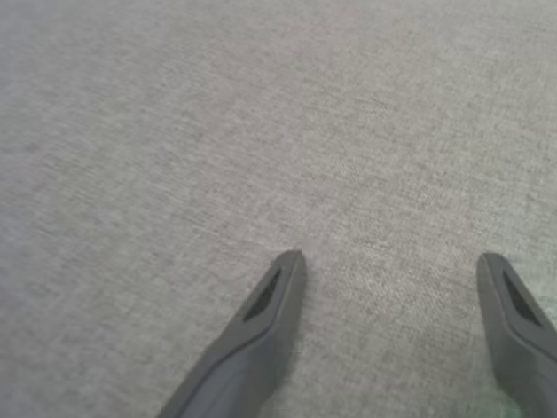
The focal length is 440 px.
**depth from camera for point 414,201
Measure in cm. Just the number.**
11.5

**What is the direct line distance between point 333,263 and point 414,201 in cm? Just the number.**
2.9

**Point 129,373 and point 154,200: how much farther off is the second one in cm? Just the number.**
3.0

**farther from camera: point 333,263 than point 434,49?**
Nope

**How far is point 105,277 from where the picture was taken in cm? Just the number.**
11.7

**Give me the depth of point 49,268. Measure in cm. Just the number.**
12.2

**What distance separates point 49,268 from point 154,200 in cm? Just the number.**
2.9

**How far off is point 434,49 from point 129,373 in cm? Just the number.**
15.0

